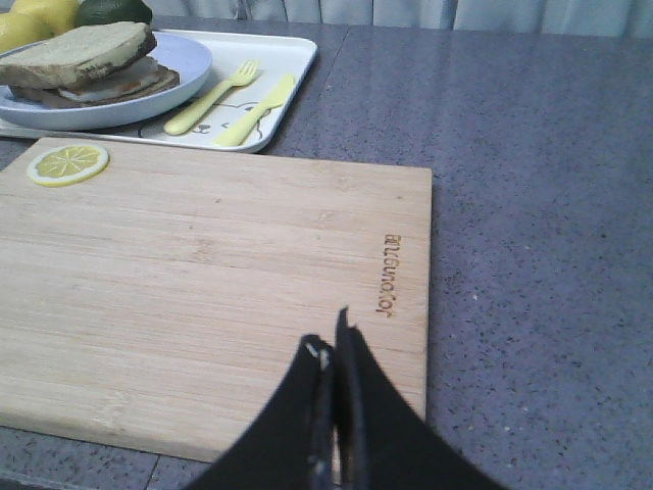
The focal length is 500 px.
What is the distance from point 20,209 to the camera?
0.35 metres

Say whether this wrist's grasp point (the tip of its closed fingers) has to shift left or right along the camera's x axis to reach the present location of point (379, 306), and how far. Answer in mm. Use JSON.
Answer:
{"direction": "right", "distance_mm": 28}

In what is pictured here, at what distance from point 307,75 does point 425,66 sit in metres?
0.14

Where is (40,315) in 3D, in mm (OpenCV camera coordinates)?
(-157, 46, 281)

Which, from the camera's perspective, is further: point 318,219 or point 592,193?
point 592,193

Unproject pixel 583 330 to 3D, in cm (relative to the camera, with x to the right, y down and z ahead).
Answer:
(14.9, 5.5, 29.0)

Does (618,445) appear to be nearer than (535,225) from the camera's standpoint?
Yes

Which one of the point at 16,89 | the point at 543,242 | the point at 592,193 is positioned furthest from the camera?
the point at 16,89

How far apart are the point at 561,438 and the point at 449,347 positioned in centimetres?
6.8

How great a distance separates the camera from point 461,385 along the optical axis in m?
0.26

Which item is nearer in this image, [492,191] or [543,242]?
[543,242]

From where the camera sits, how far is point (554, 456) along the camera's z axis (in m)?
0.23

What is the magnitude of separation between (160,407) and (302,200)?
17.3cm

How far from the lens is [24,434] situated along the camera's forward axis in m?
0.24

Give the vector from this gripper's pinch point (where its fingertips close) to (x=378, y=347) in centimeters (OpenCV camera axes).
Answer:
(2.6, 2.8, 14.5)

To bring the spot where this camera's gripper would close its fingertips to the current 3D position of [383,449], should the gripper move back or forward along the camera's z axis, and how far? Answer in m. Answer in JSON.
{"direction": "back", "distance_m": 0.047}

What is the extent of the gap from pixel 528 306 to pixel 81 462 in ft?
0.83

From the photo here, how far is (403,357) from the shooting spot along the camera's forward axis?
256mm

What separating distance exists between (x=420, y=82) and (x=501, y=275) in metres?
0.30

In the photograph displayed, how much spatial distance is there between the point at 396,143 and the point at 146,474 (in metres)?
0.33

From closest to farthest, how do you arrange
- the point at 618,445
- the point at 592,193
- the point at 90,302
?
1. the point at 618,445
2. the point at 90,302
3. the point at 592,193

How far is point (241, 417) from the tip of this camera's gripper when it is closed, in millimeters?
135

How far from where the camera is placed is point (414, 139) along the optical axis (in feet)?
1.50

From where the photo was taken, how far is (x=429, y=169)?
0.39 metres

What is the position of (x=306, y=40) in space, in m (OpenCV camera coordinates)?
(-0.020, -0.233, 0.610)

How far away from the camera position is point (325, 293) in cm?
29.1

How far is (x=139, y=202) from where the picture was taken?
0.36 m
